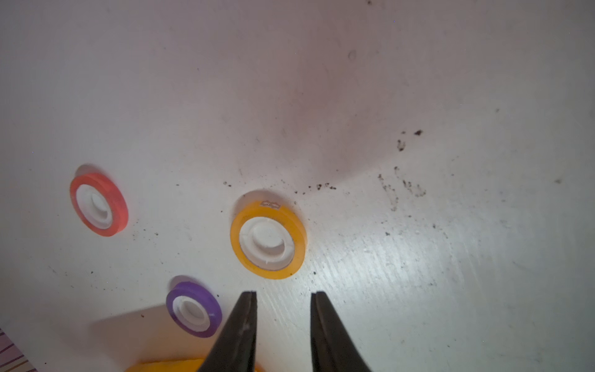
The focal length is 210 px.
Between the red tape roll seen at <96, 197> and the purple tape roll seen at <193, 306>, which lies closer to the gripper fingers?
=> the purple tape roll
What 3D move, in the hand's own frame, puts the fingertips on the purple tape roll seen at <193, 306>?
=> left: 9.3 cm / down: 9.7 cm / forward: 6.7 cm
